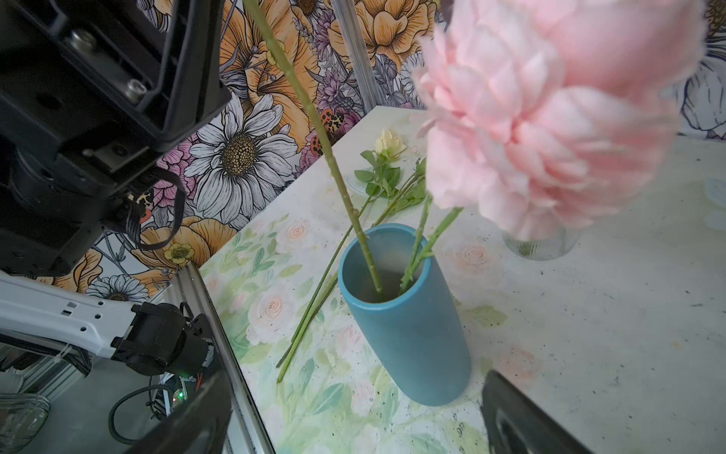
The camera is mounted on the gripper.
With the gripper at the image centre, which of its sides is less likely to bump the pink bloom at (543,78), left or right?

left

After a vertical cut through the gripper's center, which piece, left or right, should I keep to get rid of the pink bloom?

left

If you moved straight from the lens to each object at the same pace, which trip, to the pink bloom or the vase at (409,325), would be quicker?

the pink bloom

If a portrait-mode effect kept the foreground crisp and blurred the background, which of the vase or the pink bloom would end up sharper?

the pink bloom

